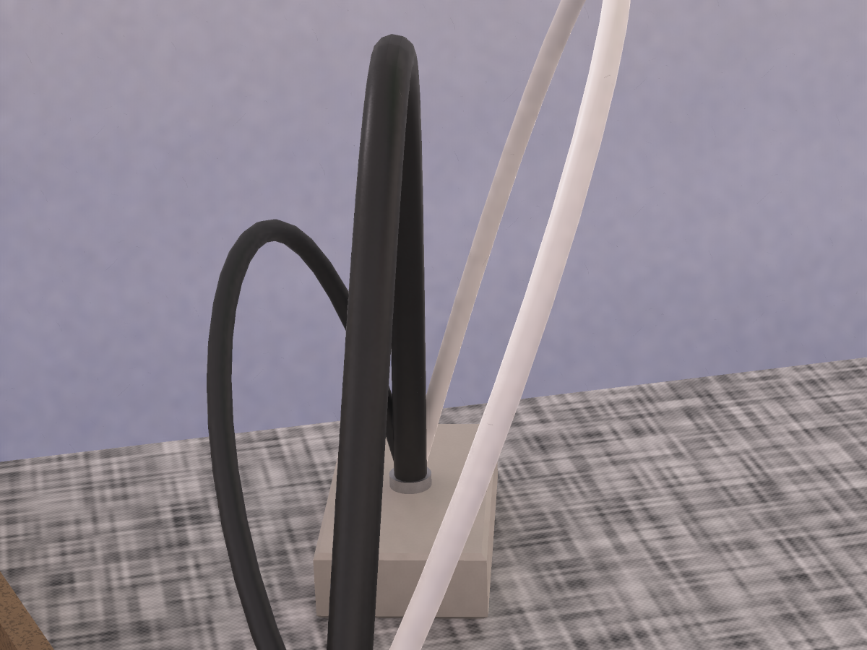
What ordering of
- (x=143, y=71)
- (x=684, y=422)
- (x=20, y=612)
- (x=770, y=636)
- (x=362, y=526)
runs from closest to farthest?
1. (x=362, y=526)
2. (x=20, y=612)
3. (x=770, y=636)
4. (x=684, y=422)
5. (x=143, y=71)

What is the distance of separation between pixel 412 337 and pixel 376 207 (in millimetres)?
192

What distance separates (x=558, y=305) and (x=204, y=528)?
17.55 inches

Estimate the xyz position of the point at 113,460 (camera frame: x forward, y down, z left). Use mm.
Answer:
(886, 61, 144)

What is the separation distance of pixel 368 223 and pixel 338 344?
25.53 inches

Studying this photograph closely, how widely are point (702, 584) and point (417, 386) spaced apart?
0.447 ft

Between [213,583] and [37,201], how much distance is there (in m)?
0.411

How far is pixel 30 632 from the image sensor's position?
60.8cm

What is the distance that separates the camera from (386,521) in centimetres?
76.5

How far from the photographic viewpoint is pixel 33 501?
2.792 ft

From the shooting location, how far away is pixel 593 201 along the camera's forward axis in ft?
3.944

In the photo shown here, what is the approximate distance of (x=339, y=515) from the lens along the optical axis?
21.41 inches

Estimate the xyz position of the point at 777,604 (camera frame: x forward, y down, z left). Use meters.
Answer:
(0.754, 0.107, -0.132)

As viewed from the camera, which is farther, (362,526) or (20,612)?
(20,612)

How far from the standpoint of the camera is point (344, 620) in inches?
21.31

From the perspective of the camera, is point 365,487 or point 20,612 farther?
point 20,612

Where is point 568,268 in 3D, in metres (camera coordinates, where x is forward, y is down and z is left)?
(1.215, -0.035, -0.083)

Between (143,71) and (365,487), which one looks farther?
(143,71)

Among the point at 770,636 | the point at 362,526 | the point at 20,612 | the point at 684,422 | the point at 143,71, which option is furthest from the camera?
the point at 143,71

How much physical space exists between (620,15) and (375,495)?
15.0cm

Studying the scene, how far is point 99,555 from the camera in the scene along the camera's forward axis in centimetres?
80.5

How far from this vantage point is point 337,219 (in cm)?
117.0

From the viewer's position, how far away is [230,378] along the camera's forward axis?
0.601 metres
